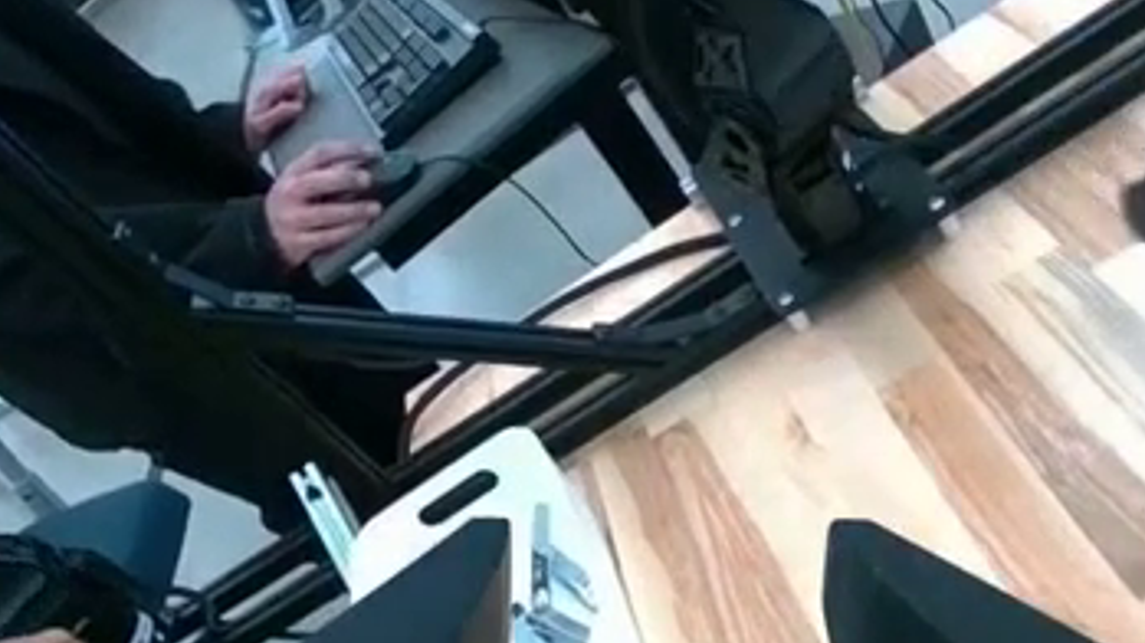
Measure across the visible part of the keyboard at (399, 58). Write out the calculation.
True size ≈ 14.6 cm
Edge pixels: (358, 100), (451, 7)
Size in the image = sqrt((451 - 358)^2 + (100 - 7)^2) = 132 px
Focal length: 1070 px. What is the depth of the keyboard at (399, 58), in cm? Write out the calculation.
Distance from the camera = focal length * true size / size in the image = 1070 * 14.6 / 132 = 118.3 cm
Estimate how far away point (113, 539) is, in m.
1.671
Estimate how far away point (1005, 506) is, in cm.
51.3
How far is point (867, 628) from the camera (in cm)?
9.4
